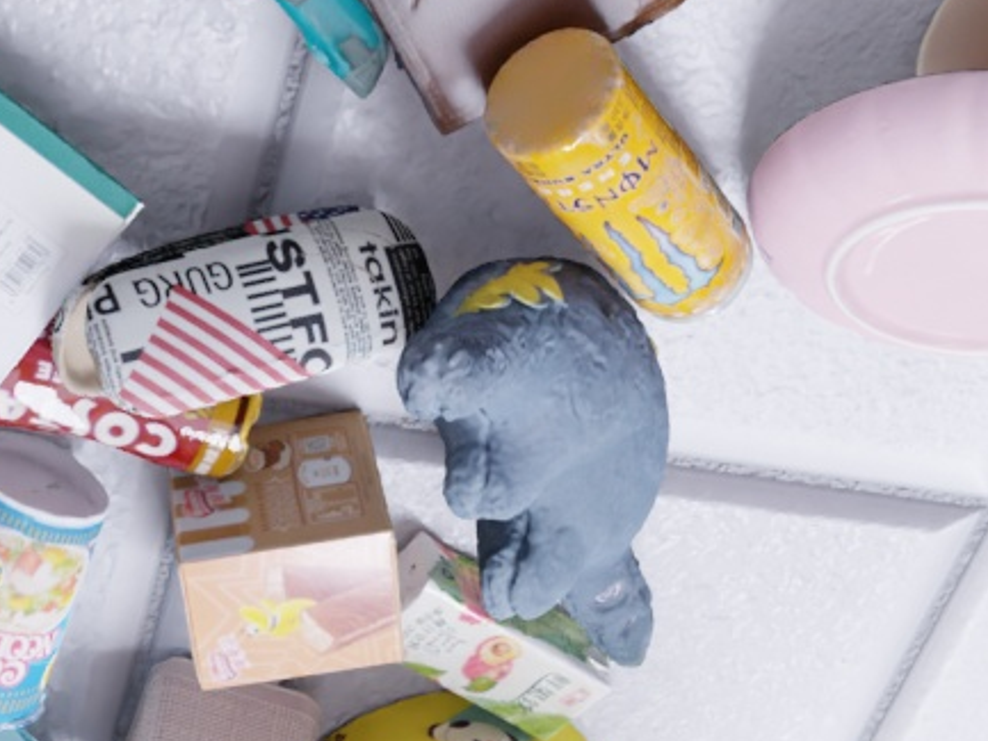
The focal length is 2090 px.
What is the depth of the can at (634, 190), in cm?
84.9
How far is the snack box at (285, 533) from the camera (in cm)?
95.0
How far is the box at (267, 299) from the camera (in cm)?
86.7
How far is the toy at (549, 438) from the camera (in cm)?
89.7
